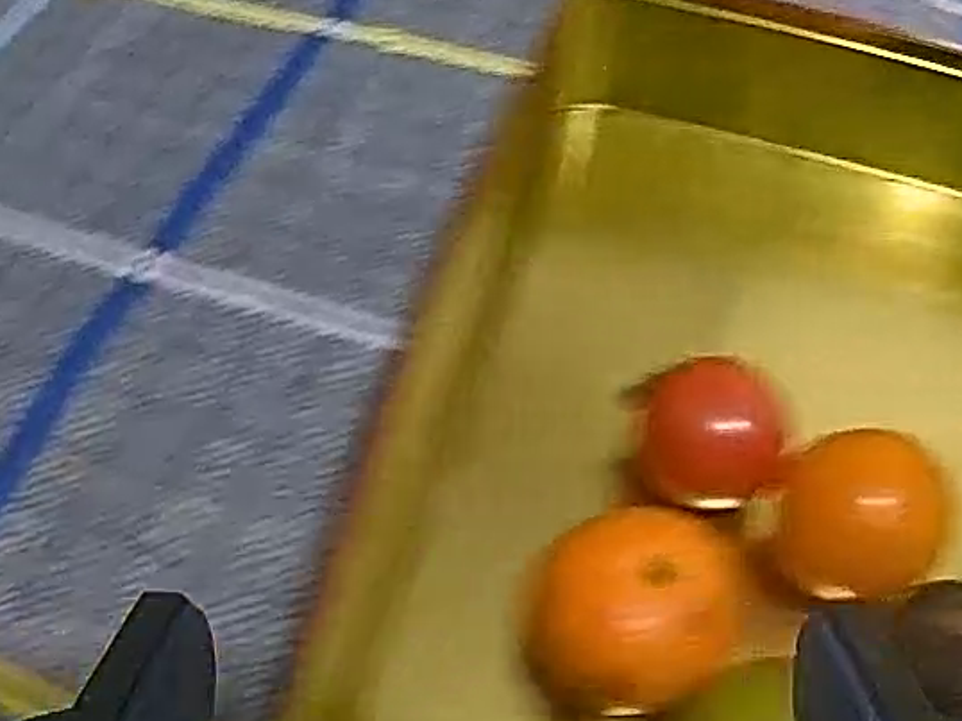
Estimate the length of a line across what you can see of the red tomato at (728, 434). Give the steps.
Actual span ~ 3.1 cm
Opposite edges: (633, 434), (787, 434)
Span in the image = 787 - 633 = 154 px
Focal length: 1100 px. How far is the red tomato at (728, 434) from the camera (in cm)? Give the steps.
Distance from the camera = focal length * actual span / span in the image = 1100 * 3.1 / 154 = 22.1 cm
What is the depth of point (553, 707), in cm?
19.7
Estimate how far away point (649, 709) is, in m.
0.18
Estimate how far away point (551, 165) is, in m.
0.29
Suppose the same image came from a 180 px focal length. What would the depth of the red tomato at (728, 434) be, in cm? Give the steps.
Distance from the camera = focal length * actual span / span in the image = 180 * 3.1 / 154 = 3.6 cm
